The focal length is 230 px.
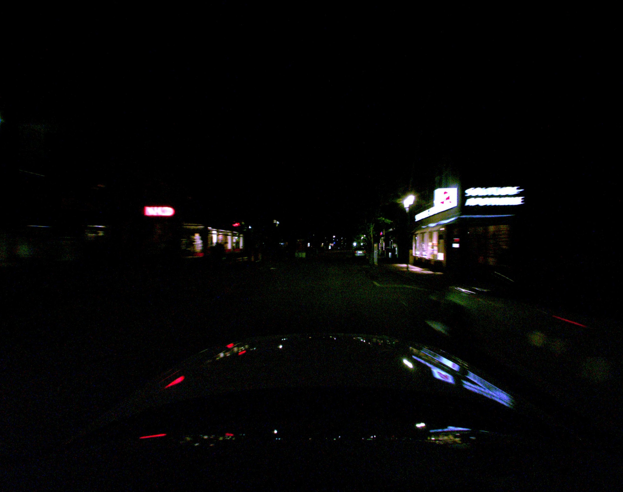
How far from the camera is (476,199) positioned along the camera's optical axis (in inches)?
440

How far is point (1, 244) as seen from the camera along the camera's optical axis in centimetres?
1474

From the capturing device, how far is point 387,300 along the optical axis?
6579 mm

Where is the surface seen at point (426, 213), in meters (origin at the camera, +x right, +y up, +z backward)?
(7.72, 2.15, -16.27)

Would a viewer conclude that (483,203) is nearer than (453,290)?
No

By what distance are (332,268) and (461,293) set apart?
12720mm

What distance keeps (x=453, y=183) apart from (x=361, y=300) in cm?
943

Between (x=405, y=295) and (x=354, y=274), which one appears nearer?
(x=405, y=295)

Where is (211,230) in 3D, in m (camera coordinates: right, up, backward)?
(-10.02, 1.38, -22.38)

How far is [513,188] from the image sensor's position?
428 inches

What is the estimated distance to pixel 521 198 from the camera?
10.9 metres

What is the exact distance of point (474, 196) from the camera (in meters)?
11.3

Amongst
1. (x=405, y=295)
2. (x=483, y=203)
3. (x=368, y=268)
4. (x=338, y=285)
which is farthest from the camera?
(x=368, y=268)

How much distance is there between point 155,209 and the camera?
17.2 m

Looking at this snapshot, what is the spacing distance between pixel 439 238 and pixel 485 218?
2704 mm

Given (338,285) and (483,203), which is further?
(483,203)

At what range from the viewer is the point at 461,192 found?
11.4m

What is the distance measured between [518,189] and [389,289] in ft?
27.7

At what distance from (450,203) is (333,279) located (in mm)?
7100

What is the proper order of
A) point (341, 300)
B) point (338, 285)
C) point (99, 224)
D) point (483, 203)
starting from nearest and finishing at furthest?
point (341, 300) → point (338, 285) → point (483, 203) → point (99, 224)

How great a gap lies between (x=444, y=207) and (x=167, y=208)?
61.2 ft

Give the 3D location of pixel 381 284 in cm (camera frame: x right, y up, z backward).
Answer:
(264, -160, -936)

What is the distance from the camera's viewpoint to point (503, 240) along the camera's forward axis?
1391 cm
